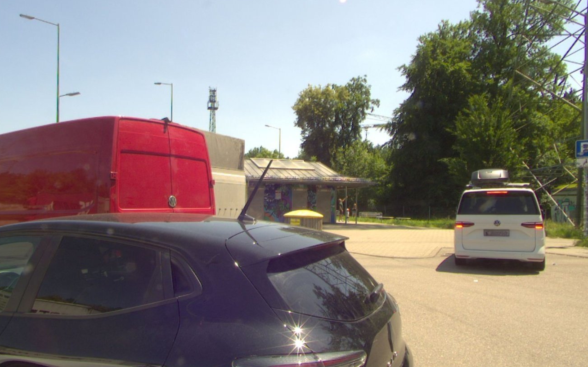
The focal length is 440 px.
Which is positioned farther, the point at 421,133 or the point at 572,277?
the point at 421,133

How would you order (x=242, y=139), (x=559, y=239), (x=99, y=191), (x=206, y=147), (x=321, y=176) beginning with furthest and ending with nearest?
(x=321, y=176) → (x=559, y=239) → (x=242, y=139) → (x=206, y=147) → (x=99, y=191)

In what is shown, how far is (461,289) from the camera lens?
8126mm

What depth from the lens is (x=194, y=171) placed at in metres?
5.80

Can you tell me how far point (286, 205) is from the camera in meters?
29.8

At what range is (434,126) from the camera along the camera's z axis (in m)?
55.6

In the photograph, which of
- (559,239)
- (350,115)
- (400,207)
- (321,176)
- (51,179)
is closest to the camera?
(51,179)

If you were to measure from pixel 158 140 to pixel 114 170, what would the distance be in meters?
0.75

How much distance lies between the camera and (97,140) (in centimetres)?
488

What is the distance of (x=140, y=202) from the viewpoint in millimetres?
4982

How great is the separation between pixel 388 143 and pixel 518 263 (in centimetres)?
4601

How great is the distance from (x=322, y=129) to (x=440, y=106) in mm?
17278

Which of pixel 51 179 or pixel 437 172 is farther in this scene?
pixel 437 172

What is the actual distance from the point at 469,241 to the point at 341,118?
55.1 m

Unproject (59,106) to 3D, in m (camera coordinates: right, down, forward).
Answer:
(-14.45, -4.56, 25.99)

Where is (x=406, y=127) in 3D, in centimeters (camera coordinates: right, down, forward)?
(1265, -609, 5274)

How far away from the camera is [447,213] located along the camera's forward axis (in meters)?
51.5

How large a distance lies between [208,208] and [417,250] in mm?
11004

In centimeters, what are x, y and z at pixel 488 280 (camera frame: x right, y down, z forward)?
(390, 189, 937)

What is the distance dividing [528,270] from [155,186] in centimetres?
937

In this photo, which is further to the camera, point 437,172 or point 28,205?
point 437,172

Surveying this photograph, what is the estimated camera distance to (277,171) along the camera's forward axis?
29900 mm

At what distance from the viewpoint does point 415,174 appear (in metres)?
52.5
